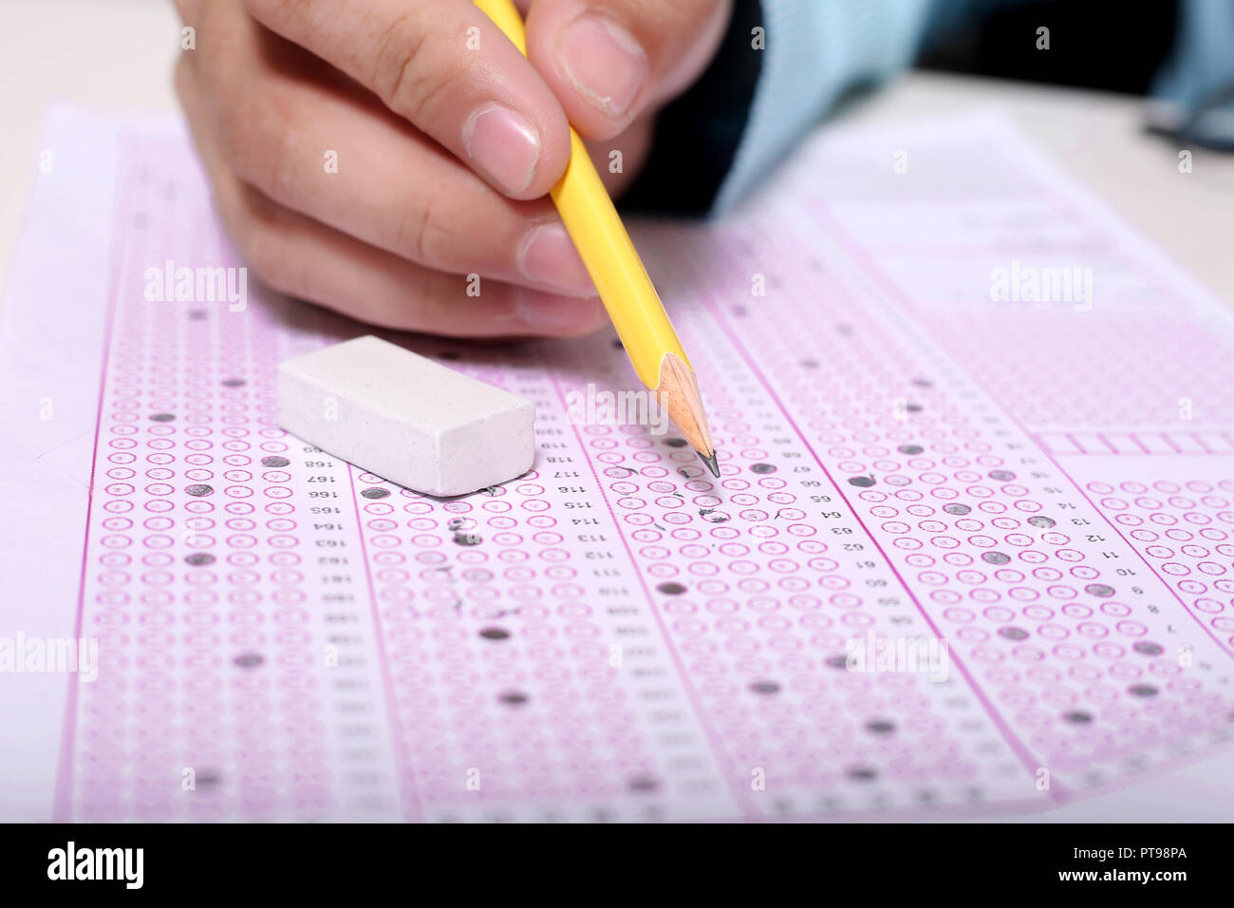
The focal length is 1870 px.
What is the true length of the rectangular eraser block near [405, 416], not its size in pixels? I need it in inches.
1.4 inches
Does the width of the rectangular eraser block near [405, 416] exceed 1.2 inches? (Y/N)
N
